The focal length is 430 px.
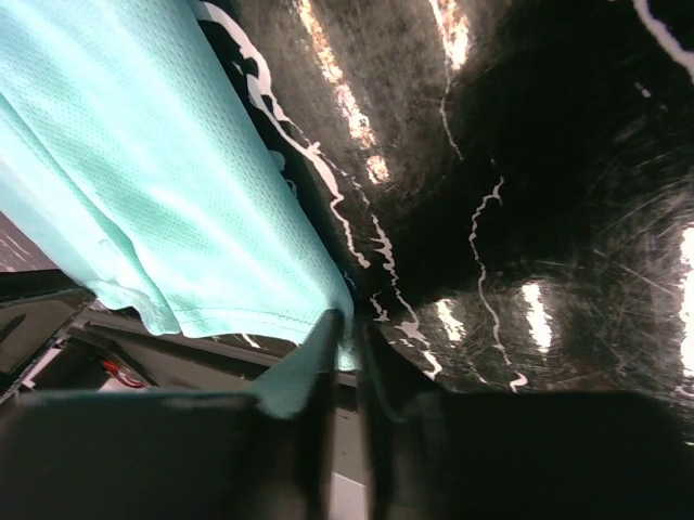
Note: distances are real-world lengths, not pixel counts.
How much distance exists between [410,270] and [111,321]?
347mm

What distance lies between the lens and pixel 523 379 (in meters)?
0.13

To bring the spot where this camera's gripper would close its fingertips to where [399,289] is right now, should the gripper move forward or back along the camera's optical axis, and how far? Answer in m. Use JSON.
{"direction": "back", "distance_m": 0.022}

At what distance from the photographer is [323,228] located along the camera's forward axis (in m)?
0.12

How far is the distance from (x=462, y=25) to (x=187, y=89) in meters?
0.07

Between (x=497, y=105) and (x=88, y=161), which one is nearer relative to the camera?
(x=497, y=105)

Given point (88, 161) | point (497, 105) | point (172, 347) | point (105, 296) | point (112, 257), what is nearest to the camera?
point (497, 105)

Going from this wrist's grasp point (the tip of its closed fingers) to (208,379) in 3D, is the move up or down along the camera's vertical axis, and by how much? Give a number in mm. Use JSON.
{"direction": "down", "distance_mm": 70}

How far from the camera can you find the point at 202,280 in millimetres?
175

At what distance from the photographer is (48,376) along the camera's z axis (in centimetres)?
45.3

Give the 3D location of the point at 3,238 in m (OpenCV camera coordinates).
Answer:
(-0.285, -0.021, 0.345)

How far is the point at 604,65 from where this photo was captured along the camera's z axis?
62 millimetres

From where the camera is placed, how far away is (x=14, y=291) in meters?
0.26

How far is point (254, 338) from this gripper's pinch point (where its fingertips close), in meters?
0.09

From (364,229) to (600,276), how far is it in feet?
0.19

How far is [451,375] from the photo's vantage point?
14.7 cm

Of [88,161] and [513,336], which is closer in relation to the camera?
[513,336]

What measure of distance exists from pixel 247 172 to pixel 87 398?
0.09 m

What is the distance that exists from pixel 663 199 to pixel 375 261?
0.07 metres

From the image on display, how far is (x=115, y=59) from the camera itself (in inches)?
4.14

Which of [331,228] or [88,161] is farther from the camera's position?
[88,161]

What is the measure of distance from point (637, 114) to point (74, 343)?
56.0 centimetres

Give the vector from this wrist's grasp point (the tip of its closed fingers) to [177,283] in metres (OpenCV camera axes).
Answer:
(-0.075, -0.011, 0.038)

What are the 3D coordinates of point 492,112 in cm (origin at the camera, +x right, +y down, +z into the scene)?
(2.5, -2.7, 7.5)

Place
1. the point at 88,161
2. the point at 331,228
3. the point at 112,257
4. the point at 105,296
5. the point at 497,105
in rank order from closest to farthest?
1. the point at 497,105
2. the point at 331,228
3. the point at 88,161
4. the point at 112,257
5. the point at 105,296

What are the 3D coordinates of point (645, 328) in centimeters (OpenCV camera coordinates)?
(6.5, 1.4, 9.3)

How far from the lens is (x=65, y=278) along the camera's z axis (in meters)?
0.27
